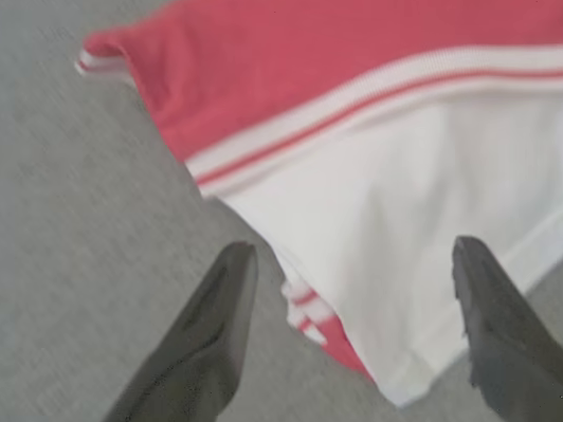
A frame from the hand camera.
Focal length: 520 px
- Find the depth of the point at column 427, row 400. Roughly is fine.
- 19 centimeters
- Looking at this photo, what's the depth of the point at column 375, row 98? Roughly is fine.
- 19 centimeters
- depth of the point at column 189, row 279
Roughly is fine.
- 21 centimeters
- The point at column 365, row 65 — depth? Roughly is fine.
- 19 centimeters
